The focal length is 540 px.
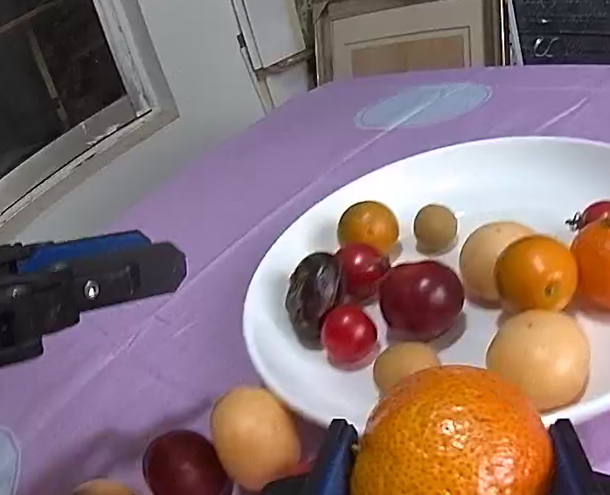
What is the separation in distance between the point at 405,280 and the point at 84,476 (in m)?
0.223

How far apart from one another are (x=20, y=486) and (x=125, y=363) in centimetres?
11.9

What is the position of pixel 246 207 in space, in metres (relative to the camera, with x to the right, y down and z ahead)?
(-0.057, -0.039, 0.518)

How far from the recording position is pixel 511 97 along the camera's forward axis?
543mm

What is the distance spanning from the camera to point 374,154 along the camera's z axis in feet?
1.701

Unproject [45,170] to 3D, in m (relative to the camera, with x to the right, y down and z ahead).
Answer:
(-0.726, -0.219, 1.344)

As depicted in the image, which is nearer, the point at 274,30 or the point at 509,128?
the point at 509,128

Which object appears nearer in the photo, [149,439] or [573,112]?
[149,439]

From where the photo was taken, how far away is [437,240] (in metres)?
0.313

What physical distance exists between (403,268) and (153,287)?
0.393 ft

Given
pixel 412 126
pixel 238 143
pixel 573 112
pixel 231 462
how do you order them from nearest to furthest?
pixel 231 462 → pixel 573 112 → pixel 412 126 → pixel 238 143

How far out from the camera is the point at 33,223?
1243 millimetres

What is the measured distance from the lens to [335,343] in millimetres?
255

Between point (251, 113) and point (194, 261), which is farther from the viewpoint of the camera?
point (251, 113)

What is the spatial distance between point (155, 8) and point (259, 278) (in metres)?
1.340

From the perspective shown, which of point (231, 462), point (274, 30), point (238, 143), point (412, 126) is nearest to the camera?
point (231, 462)

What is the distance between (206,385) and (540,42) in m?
1.324

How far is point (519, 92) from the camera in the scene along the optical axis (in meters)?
0.552

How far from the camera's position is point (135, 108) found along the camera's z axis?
1.511m

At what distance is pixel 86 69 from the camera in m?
1.417

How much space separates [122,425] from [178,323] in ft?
0.310

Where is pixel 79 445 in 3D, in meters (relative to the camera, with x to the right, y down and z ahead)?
(-0.154, 0.120, 0.312)

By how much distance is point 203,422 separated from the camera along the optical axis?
28.5 cm
